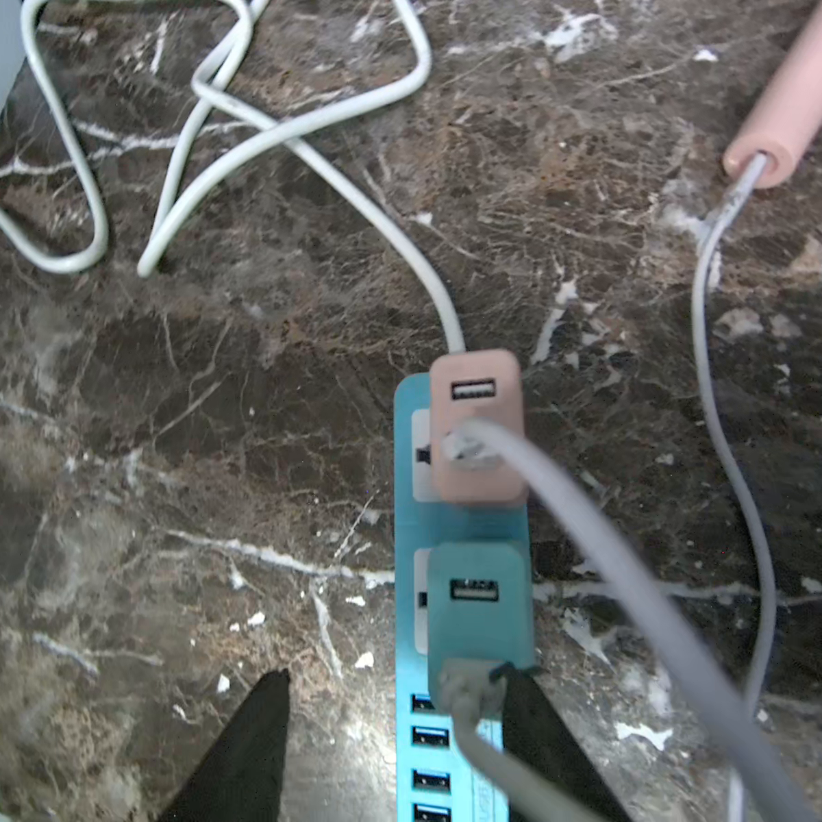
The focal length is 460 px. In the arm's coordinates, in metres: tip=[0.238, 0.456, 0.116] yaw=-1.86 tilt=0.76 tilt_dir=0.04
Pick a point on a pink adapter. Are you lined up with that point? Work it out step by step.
Pink adapter: at (477, 483)
Spot straight below the gripper: (423, 657)
Error right in the picture ≈ 0.016 m
Error up in the picture ≈ 0.042 m
Picture right, in the arm's axes = (cos(yaw), sin(yaw)) = (cos(-1.86), sin(-1.86)) = (-0.285, -0.958)
Picture up, in the arm's axes = (-sin(yaw), cos(yaw)) = (0.958, -0.285)
Move = error right × picture right + error up × picture up = 0.016 × (-0.285, -0.958) + 0.042 × (0.958, -0.285) = (0.036, -0.027) m
Goal = tip + move = (0.238, 0.456) + (0.036, -0.027) = (0.274, 0.429) m
Distance to move = √(0.036² + (-0.027)²) = 0.045 m
Lined up (within 0.02 m)? 0.045 ≥ 0.02, so no
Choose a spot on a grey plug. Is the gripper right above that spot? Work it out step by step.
Grey plug: at (466, 683)
Spot straight below the gripper: (423, 657)
Error right in the picture ≈ 0.012 m
Error up in the picture ≈ -0.004 m
Picture right, in the arm's axes = (cos(yaw), sin(yaw)) = (cos(-1.86), sin(-1.86)) = (-0.285, -0.958)
Picture up, in the arm's axes = (-sin(yaw), cos(yaw)) = (0.958, -0.285)
Move = error right × picture right + error up × picture up = 0.012 × (-0.285, -0.958) + (-0.004) × (0.958, -0.285) = (-0.007, -0.010) m
Goal = tip + move = (0.238, 0.456) + (-0.007, -0.010) = (0.231, 0.446) m
Distance to move = √((-0.007)² + (-0.010)²) = 0.012 m
Lined up (within 0.02 m)? 0.012 < 0.02, so yes
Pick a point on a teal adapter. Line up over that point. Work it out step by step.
Teal adapter: at (479, 605)
Spot straight below the gripper: (423, 657)
Error right in the picture ≈ 0.015 m
Error up in the picture ≈ 0.013 m
Picture right, in the arm's axes = (cos(yaw), sin(yaw)) = (cos(-1.86), sin(-1.86)) = (-0.285, -0.958)
Picture up, in the arm's axes = (-sin(yaw), cos(yaw)) = (0.958, -0.285)
Move = error right × picture right + error up × picture up = 0.015 × (-0.285, -0.958) + 0.013 × (0.958, -0.285) = (0.008, -0.018) m
Goal = tip + move = (0.238, 0.456) + (0.008, -0.018) = (0.246, 0.438) m
Distance to move = √(0.008² + (-0.018)²) = 0.01970 m
Lined up before the move (within 0.02 m)? 0.01970 < 0.02, so yes
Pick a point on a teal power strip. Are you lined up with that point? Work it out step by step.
Teal power strip: at (427, 769)
Spot straight below the gripper: (423, 657)
Error right in the picture ≈ -0.010 m
Error up in the picture ≈ -0.041 m
Picture right, in the arm's axes = (cos(yaw), sin(yaw)) = (cos(-1.86), sin(-1.86)) = (-0.285, -0.958)
Picture up, in the arm's axes = (-sin(yaw), cos(yaw)) = (0.958, -0.285)
Move = error right × picture right + error up × picture up = -0.010 × (-0.285, -0.958) + (-0.041) × (0.958, -0.285) = (-0.036, 0.021) m
Goal = tip + move = (0.238, 0.456) + (-0.036, 0.021) = (0.202, 0.477) m
Distance to move = √((-0.036)² + 0.021²) = 0.042 m
Lined up (within 0.02 m)? 0.042 ≥ 0.02, so no
